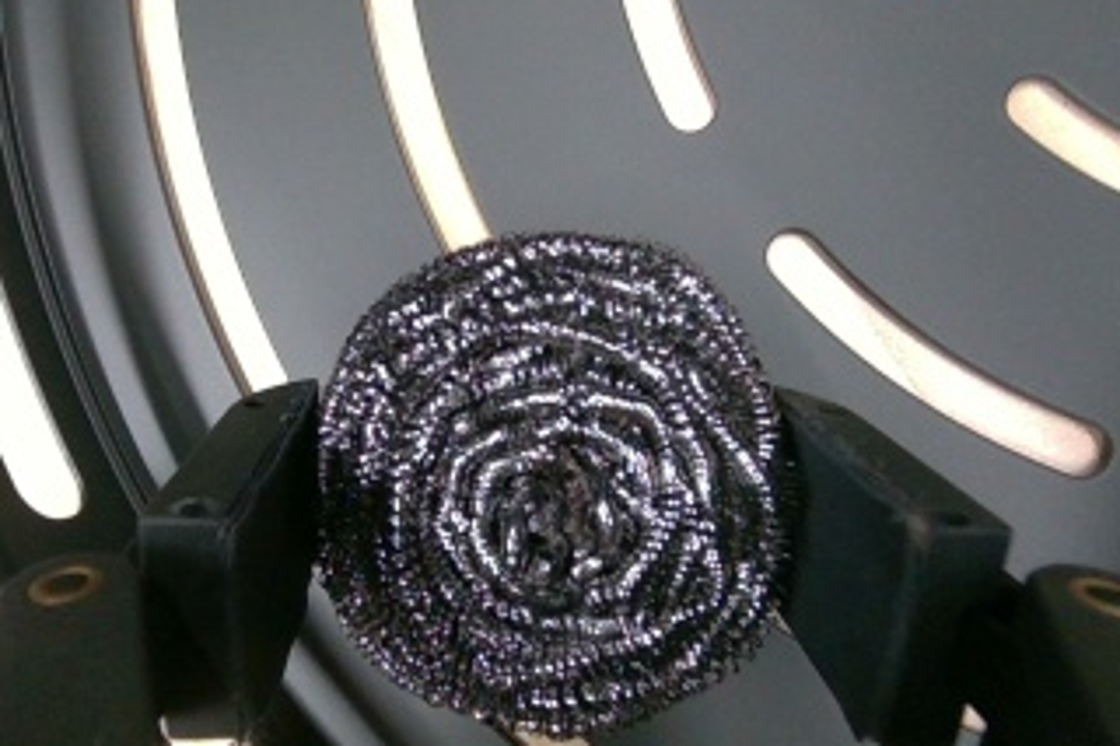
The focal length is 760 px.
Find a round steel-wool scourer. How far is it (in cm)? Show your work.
Location: (554, 548)
Endpoints: (554, 236), (554, 737)
Size in the image = 737 - 236 = 501 px
Physical size ~ 4.7 cm
Depth = focal length * physical size / size in the image = 760 * 4.7 / 501 = 7.1 cm
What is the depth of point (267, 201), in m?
0.128
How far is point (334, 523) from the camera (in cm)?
7.5
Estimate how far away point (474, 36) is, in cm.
12.4
